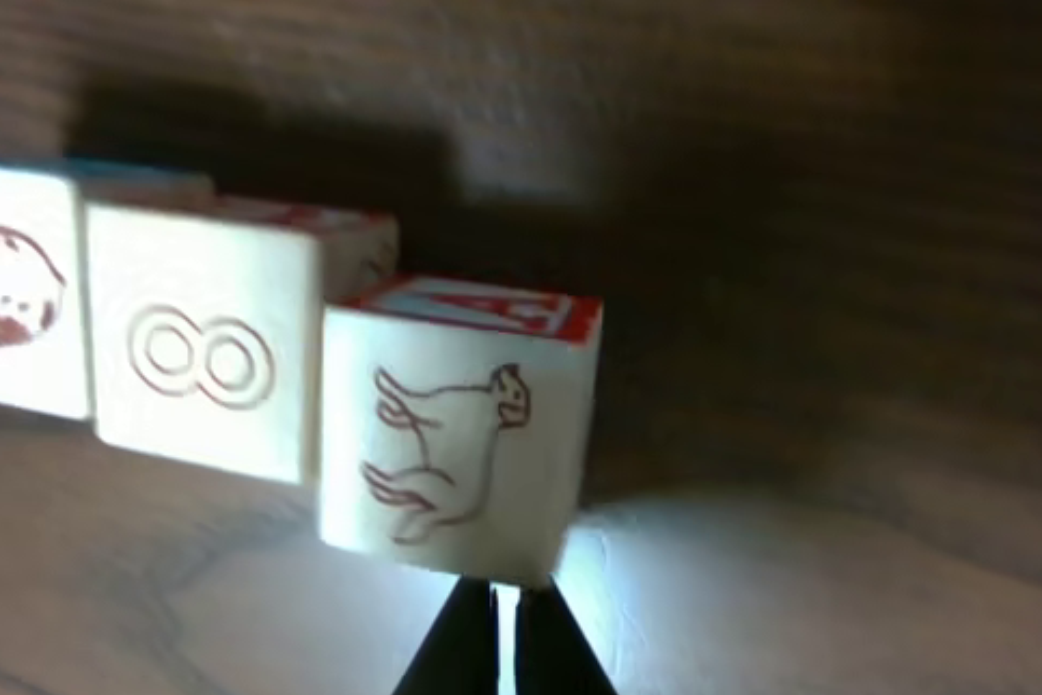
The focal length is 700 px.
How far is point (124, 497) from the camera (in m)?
0.13
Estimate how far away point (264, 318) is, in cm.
8.0
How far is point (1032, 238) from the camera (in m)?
0.09
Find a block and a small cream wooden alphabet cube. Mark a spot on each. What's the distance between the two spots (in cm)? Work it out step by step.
Block: pixel (458, 359), depth ≈ 7.5 cm
Small cream wooden alphabet cube: pixel (218, 279), depth ≈ 8.0 cm
Difference in the image plane ≈ 2.9 cm
Depth difference = 8.0 - 7.5 = 0.5 cm
Distance = √(difference in the image plane² + depth difference²) = √(2.9² + 0.5²) = 2.9 cm
